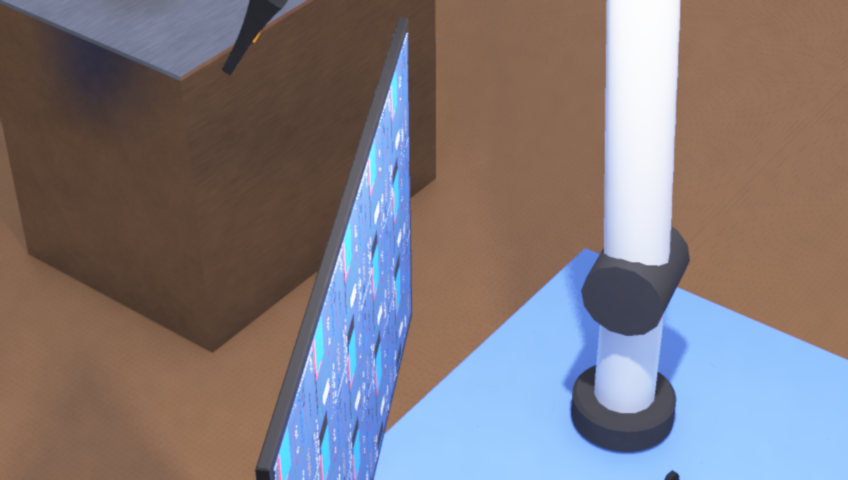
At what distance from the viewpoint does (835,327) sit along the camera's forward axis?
265.3 centimetres

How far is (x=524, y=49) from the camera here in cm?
339.4

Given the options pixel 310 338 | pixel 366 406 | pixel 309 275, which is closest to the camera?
pixel 310 338

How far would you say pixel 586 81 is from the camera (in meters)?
3.29

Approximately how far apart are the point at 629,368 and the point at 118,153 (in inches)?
49.17

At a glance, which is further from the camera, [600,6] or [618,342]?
[600,6]

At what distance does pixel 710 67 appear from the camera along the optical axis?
3330 mm

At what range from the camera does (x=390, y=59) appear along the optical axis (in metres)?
1.20

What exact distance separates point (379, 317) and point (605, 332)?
0.991 ft

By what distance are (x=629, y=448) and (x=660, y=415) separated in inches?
1.71

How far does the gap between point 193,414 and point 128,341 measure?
22.1 cm

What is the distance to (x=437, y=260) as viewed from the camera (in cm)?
280.5

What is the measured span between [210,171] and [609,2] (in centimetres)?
125.7

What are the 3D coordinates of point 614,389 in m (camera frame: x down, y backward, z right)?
(0.142, -1.482, 0.181)

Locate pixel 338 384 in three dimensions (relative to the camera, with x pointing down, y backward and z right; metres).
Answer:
(0.099, -1.062, -0.058)

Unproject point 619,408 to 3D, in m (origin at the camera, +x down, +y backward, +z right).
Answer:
(0.162, -1.493, 0.188)

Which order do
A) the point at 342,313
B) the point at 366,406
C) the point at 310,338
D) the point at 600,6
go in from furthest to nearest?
the point at 600,6, the point at 366,406, the point at 342,313, the point at 310,338

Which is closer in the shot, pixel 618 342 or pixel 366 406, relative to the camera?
pixel 366 406

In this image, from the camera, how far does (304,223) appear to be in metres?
2.69

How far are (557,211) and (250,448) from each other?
31.90 inches

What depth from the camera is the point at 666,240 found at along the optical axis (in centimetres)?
138.6

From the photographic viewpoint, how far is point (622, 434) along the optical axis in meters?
1.48
